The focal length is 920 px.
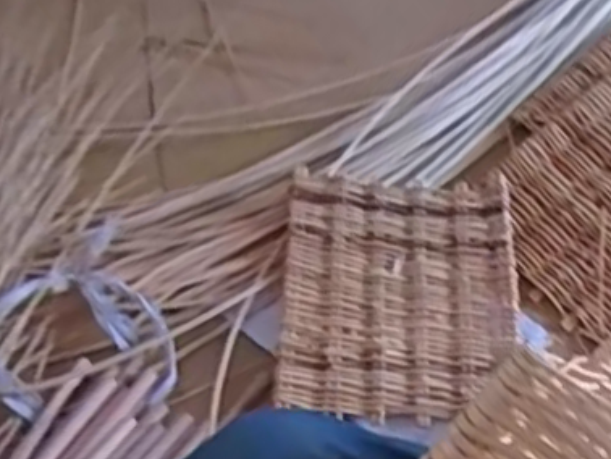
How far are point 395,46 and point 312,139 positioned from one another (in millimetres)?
324

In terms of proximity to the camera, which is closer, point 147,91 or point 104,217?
point 104,217

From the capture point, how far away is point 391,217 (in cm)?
103.7

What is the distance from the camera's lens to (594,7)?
4.017 feet

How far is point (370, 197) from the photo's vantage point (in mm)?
1050

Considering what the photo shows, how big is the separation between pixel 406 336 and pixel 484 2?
679mm

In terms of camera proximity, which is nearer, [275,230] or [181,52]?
[275,230]

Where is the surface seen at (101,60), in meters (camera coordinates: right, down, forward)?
(-0.256, -0.212, 1.162)

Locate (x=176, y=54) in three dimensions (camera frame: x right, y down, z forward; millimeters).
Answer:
(-166, -228, 1198)

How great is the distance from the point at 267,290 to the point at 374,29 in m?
0.499

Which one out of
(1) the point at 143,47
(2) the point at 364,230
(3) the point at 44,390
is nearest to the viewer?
(3) the point at 44,390

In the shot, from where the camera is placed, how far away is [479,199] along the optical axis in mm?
1047

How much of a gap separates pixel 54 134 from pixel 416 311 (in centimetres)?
50.9

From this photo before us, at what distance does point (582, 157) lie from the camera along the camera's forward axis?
1077mm

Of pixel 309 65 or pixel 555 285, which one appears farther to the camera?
pixel 309 65

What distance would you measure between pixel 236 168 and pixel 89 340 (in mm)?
275

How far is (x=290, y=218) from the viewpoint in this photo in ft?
3.352

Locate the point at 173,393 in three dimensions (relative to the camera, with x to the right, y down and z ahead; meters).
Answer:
(-0.135, 0.168, 0.949)

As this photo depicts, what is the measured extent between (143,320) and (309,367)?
7.31 inches

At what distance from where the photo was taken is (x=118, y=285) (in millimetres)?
979

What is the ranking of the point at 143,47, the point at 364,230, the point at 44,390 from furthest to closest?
1. the point at 143,47
2. the point at 364,230
3. the point at 44,390

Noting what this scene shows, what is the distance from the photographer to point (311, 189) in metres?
1.055

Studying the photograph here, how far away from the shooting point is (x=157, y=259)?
1039 mm
